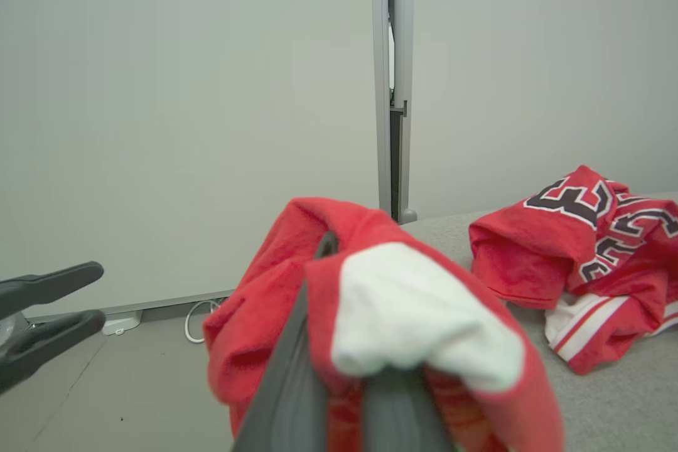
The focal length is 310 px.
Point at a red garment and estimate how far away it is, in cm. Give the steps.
Location: (591, 240)
Endpoints: (546, 331), (671, 200)
Size in pixels = √((671 − 546)² + (331 − 200)²) = 181 px
True size ≈ 13.5 cm
Depth = focal length × true size / size in pixels = 310 × 13.5 / 181 = 23.1 cm
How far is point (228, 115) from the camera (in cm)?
62.3
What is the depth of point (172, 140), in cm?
62.9
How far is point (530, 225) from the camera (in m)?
0.255
